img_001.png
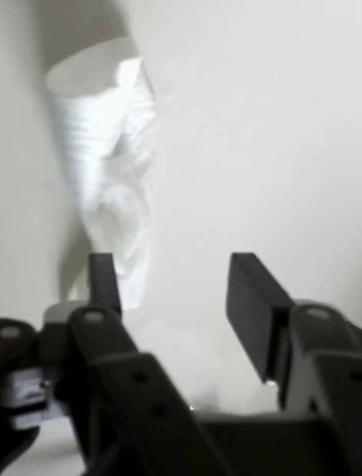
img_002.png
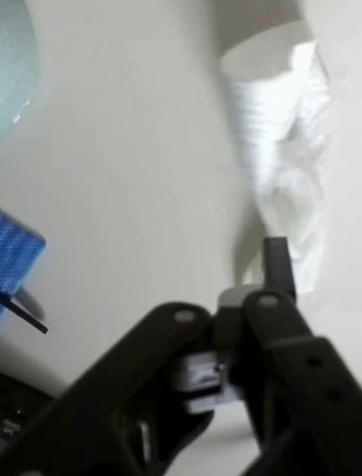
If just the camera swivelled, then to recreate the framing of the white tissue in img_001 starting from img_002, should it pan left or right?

Right.

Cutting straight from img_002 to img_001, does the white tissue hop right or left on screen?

Left.

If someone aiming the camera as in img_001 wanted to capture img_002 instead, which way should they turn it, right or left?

Left.

